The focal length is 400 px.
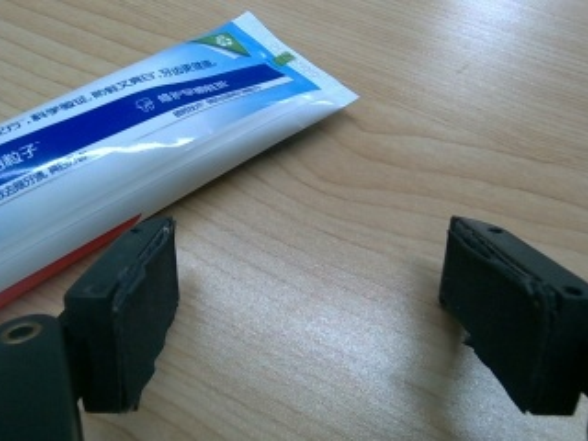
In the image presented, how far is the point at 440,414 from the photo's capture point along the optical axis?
9.4 centimetres

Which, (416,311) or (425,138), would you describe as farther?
(425,138)

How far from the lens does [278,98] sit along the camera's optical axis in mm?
122

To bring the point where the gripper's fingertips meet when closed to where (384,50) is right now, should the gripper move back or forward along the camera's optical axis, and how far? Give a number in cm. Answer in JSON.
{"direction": "forward", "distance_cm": 4.3}

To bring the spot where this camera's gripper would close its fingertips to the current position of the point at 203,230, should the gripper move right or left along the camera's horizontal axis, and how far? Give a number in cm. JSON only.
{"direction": "left", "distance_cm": 3.0}

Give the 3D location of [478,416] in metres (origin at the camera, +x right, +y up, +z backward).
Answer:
(0.043, -0.045, -0.094)

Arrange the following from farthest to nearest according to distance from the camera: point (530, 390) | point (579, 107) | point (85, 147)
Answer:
1. point (579, 107)
2. point (85, 147)
3. point (530, 390)

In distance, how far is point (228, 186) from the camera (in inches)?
4.84

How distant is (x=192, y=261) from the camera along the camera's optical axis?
0.362 ft

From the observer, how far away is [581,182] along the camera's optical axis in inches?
5.03

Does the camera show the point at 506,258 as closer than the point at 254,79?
Yes

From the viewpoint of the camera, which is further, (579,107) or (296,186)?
(579,107)

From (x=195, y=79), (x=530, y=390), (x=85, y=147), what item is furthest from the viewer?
(x=195, y=79)

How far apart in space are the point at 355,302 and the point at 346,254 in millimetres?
14

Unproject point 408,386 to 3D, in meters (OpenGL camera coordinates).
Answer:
(0.027, -0.040, -0.097)

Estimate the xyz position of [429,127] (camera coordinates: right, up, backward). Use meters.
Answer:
(0.046, 0.031, -0.137)

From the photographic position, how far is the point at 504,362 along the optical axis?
74 millimetres

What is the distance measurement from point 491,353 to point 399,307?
31 millimetres

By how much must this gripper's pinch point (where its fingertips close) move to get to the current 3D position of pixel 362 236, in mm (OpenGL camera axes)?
(16, 2, -4)

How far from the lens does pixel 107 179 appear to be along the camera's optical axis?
0.312 feet

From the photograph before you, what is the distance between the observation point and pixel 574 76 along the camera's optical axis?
15.2cm

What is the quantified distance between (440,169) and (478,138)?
0.020 m

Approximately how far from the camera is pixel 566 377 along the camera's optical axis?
6.6cm

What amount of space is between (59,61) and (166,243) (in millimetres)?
115

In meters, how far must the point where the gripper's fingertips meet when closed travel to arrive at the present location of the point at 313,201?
0.015

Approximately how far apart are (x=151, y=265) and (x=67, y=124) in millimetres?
51

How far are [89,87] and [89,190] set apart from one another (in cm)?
3.3
